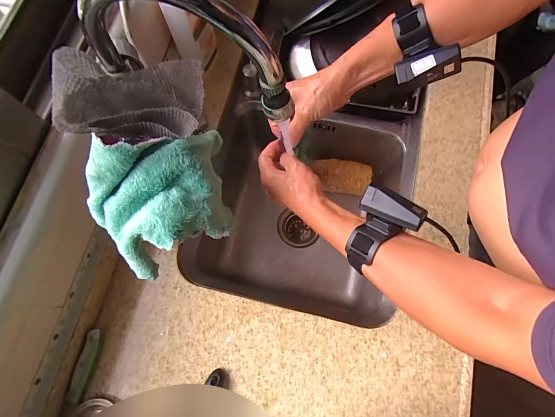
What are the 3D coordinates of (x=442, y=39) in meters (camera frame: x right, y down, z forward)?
(0.190, -0.195, 0.375)

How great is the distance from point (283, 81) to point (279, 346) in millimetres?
388

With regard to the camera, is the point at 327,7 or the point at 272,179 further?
the point at 327,7

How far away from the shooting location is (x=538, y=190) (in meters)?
0.264

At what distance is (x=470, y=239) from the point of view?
1.674ft

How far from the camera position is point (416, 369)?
0.490m

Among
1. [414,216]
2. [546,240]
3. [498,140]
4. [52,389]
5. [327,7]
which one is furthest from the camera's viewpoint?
[327,7]

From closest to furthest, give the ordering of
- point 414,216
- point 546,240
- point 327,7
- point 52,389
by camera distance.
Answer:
point 546,240 < point 414,216 < point 52,389 < point 327,7

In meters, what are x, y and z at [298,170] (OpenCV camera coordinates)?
(0.028, -0.052, 0.441)

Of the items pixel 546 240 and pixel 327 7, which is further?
pixel 327 7

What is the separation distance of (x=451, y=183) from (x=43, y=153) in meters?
0.619

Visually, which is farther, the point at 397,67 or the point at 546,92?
the point at 397,67

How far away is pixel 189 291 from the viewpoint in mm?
532

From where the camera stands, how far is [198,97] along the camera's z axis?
0.359 metres

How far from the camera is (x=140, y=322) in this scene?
1.711ft

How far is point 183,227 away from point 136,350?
11.74 inches

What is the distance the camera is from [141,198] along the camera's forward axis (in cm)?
34.0

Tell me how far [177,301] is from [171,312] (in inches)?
0.76

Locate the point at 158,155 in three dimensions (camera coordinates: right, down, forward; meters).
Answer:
(-0.121, -0.054, 0.333)

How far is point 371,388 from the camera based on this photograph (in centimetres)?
48.5

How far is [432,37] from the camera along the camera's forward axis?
14.77 inches

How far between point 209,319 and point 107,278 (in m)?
0.176

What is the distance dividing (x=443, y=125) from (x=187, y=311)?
556 mm
